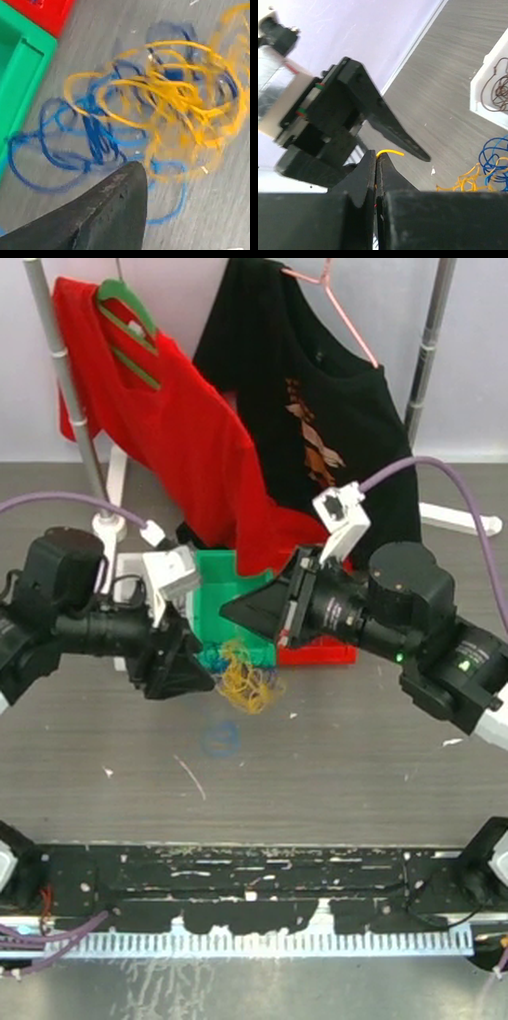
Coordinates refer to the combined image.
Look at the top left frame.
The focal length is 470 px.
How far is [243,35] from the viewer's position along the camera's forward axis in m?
0.413

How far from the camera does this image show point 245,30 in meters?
0.414

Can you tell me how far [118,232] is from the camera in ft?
0.384

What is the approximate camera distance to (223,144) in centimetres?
39.5

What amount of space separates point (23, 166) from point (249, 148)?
0.602 feet

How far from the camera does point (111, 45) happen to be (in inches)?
16.12

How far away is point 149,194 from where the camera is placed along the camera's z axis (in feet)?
1.271

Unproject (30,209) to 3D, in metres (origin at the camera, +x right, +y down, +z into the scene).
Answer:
(-0.069, 0.065, 0.385)

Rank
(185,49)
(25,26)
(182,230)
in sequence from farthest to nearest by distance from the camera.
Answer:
(185,49) → (182,230) → (25,26)

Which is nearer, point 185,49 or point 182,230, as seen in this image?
point 182,230

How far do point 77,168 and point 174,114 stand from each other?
0.295ft

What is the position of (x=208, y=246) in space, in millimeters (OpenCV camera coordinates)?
(68, 99, 380)

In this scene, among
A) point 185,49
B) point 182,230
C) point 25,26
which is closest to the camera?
point 25,26

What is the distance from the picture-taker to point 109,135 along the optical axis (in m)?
0.395

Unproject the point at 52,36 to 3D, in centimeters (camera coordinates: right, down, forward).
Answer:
(-5.3, -6.8, 37.7)

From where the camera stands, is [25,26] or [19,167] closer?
[25,26]

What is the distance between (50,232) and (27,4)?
0.284m

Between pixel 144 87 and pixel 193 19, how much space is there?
7.7cm

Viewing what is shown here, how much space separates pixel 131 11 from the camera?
0.415 meters

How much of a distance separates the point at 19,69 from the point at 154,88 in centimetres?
10.7

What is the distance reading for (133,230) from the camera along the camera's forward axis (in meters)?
0.134

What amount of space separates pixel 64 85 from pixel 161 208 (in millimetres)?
128
